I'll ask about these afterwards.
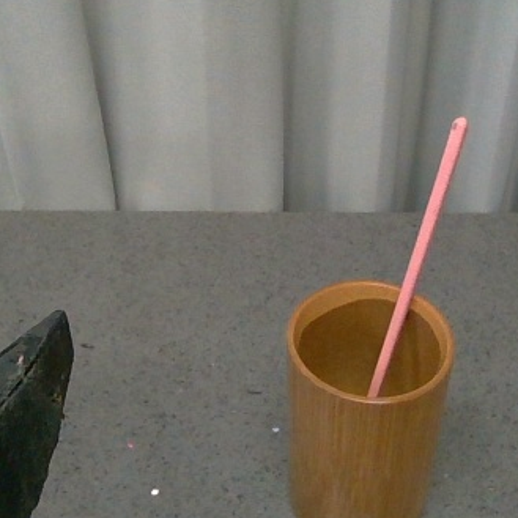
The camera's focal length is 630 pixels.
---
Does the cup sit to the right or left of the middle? Right.
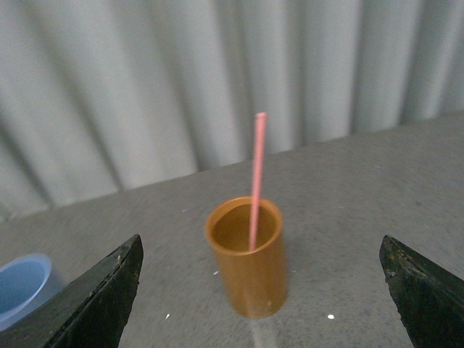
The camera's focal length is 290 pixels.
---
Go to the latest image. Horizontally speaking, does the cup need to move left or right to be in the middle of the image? Right.
